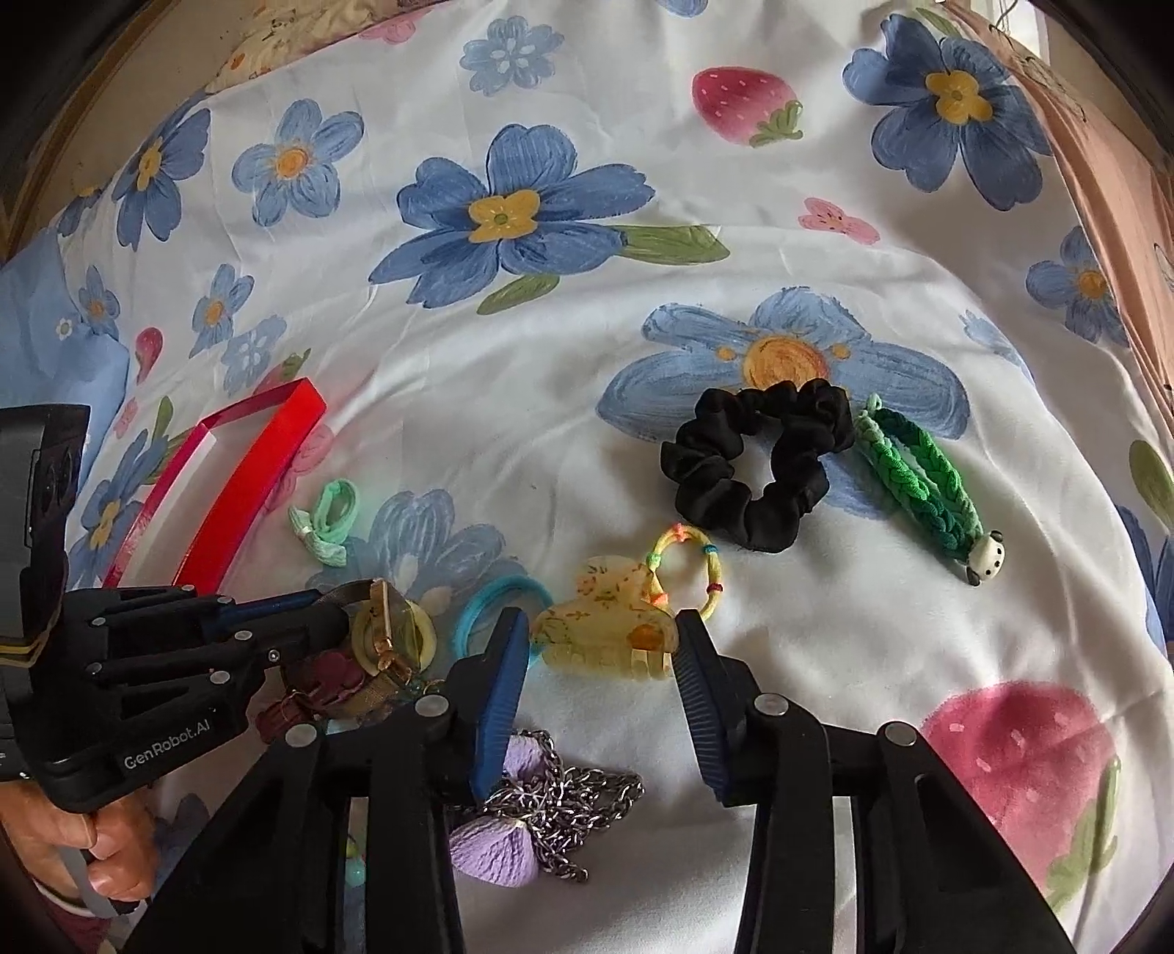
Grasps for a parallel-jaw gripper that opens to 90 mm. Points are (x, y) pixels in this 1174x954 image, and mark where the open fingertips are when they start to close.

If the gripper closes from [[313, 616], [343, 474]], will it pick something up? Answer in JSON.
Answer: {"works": false, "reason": "blocked"}

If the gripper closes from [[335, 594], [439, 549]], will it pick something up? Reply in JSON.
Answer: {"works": false, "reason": "misses"}

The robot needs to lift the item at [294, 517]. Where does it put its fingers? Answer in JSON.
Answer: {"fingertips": [[300, 569], [376, 476]]}

